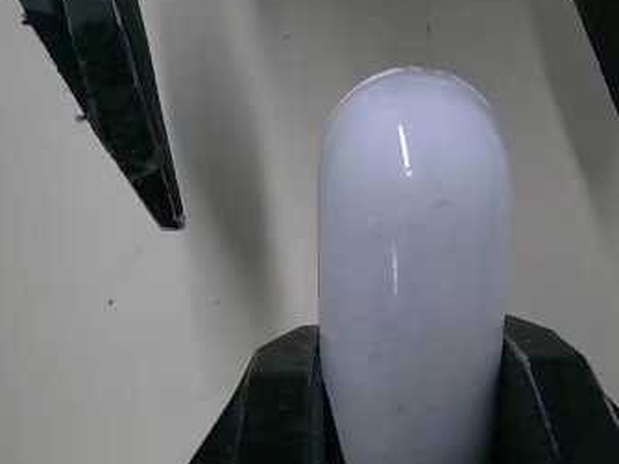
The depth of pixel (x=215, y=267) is 0.148 m.
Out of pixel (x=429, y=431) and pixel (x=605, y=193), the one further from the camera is pixel (x=605, y=193).
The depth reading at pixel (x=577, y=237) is 0.149 m.
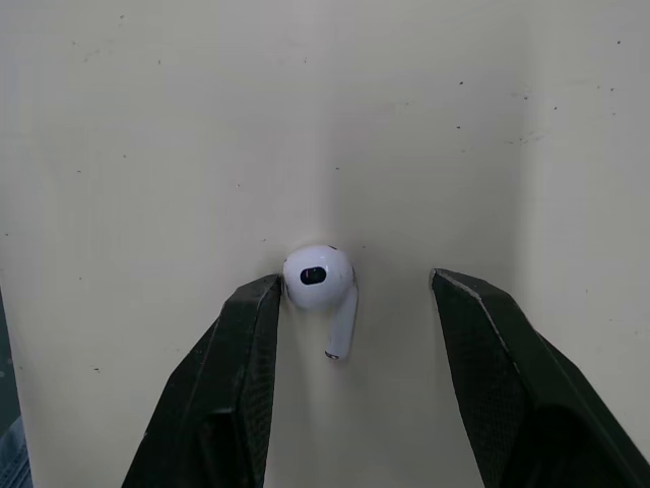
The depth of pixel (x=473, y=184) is 0.104 m.
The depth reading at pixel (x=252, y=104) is 0.099 m.
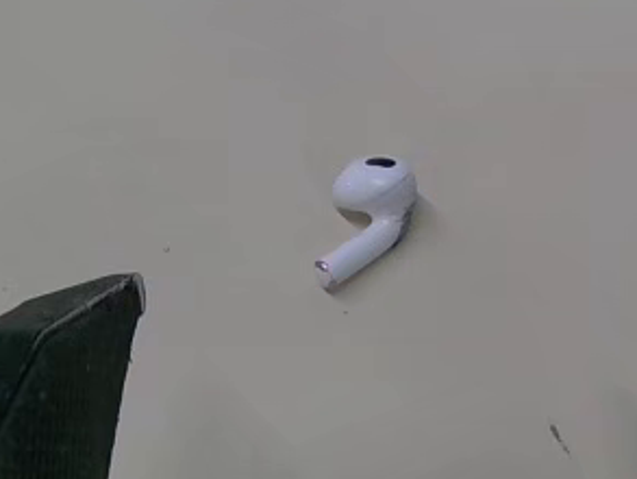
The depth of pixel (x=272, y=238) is 0.177 m.
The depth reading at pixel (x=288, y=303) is 0.169 m.
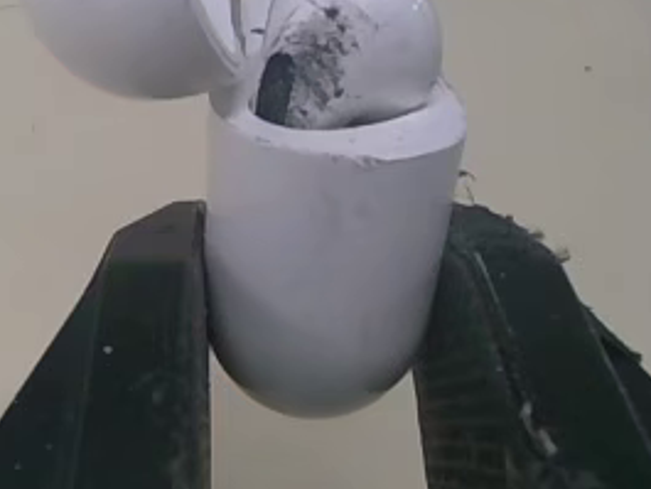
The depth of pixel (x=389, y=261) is 0.076 m.
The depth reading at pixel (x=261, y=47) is 0.073 m.
